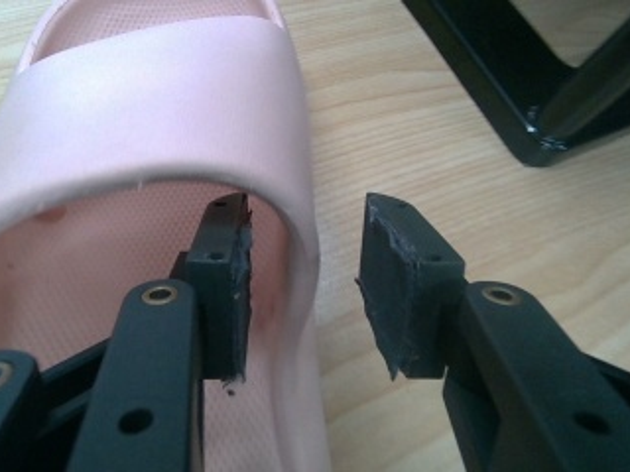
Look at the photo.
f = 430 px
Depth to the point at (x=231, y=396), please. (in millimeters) About 128mm
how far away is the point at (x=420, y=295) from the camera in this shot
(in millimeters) About 82mm
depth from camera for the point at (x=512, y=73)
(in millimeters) About 184mm
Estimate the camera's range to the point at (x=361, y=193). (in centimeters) About 16.8cm
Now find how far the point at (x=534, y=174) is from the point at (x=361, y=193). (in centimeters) About 7.5cm
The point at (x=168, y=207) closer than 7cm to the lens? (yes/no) No
